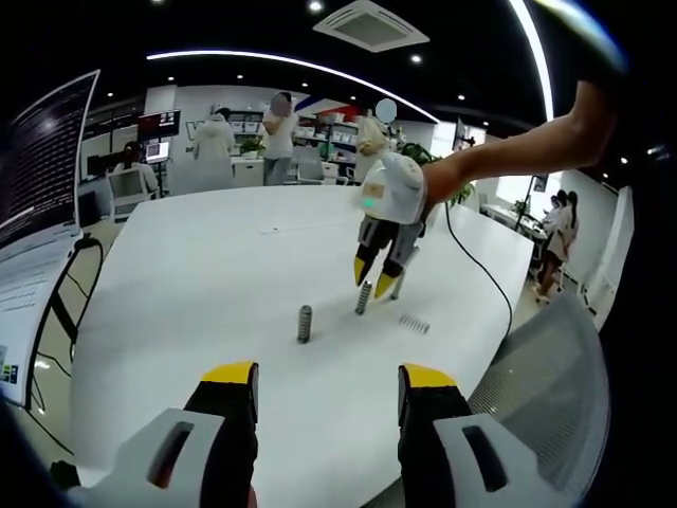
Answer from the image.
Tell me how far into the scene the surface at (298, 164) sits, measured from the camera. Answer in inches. 90.2 in from the camera.
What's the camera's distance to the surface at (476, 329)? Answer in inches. It's roughly 13.6 in from the lens.
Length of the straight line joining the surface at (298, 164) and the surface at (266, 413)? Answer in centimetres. Around 247.0 cm, point to point.
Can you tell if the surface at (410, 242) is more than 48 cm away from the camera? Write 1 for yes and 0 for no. 0
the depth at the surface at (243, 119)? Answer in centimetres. Depth: 446.5 cm.
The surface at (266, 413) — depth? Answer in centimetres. Looks like 18.9 cm.
